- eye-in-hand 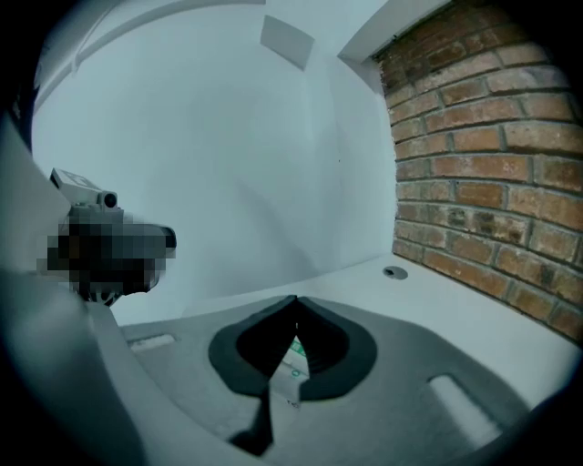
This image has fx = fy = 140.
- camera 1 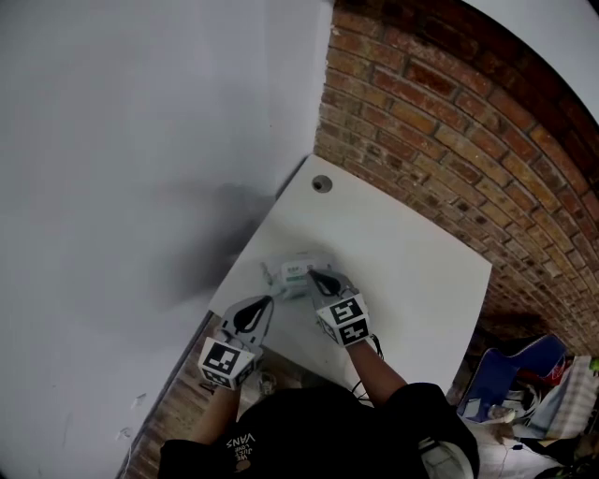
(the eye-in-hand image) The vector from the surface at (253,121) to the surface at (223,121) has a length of 3.9 inches.
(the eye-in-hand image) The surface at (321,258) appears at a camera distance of 20.2 inches.
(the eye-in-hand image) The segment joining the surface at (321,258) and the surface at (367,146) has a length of 16.1 inches.
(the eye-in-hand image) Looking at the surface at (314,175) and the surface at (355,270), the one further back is the surface at (314,175).
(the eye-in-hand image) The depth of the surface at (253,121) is 14.7 inches.
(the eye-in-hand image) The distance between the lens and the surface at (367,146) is 12.9 inches.
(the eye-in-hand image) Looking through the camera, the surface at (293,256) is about 20.2 inches away.
